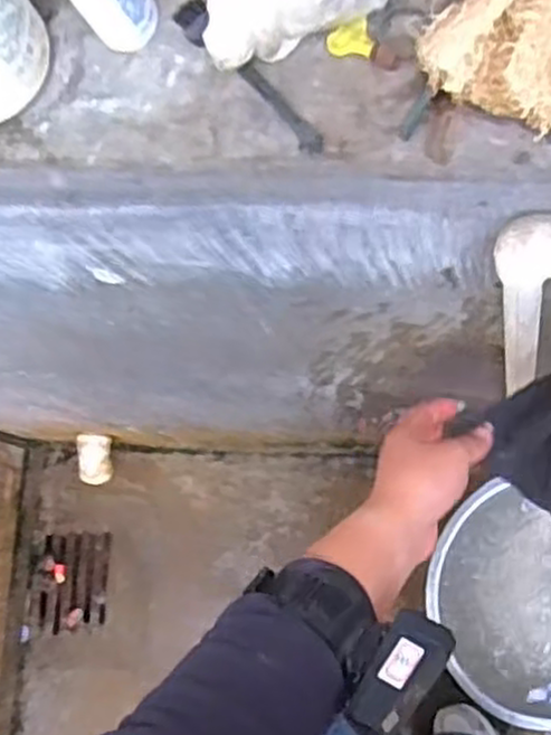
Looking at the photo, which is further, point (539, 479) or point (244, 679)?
point (539, 479)

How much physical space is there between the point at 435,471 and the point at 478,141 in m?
0.188

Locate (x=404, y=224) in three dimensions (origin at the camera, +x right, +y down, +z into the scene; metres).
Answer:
(0.083, -0.086, 0.546)

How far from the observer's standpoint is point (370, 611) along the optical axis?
0.443m

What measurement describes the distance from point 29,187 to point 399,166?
0.736 ft

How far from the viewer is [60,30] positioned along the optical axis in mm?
547

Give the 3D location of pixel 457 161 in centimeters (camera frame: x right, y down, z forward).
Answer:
(10.0, -10.6, 46.8)

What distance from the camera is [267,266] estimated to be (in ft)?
2.109

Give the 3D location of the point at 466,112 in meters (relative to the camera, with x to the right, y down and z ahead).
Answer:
(0.105, -0.132, 0.474)

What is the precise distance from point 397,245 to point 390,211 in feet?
0.152

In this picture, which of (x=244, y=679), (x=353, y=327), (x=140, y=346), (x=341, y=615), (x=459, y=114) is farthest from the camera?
(x=140, y=346)

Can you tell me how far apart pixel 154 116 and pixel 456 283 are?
23.7 centimetres

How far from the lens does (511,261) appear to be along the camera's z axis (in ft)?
1.670

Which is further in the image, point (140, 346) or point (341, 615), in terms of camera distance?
point (140, 346)

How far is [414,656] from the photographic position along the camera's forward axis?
16.32 inches

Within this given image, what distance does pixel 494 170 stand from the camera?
0.465 metres

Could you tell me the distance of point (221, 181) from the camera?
1.721ft

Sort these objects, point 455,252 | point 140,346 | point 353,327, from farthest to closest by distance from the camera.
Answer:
point 140,346
point 353,327
point 455,252

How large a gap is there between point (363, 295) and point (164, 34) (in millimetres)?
235

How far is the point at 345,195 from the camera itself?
20.38 inches

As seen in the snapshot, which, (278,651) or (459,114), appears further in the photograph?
(459,114)

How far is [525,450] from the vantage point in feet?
2.048

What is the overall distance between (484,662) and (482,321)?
0.732 m
